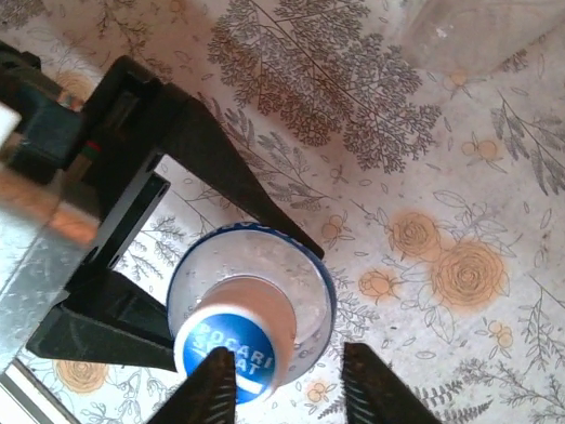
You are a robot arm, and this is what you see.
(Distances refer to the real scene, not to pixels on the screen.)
Q1. What is the Euclidean distance between pixel (120, 405) and pixel (141, 358)? Answer in a sentence.
A1. As the crow flies, pixel (120, 405) to pixel (141, 358) is 6.4 inches.

Q2. Camera-to-pixel (288, 286) range? Answer in a sentence.
A2. Pixel (288, 286) appears at a camera distance of 5.8 inches.

Q3. How far is pixel (115, 154) away from pixel (76, 68)? Answer in a sentence.
A3. Taking depth into account, pixel (115, 154) and pixel (76, 68) are 7.2 inches apart.

Q4. Camera-to-pixel (241, 419) range? Answer in a sentence.
A4. Pixel (241, 419) appears at a camera distance of 11.0 inches.

Q5. Pixel (76, 68) further away than pixel (141, 358)?
A5. Yes.

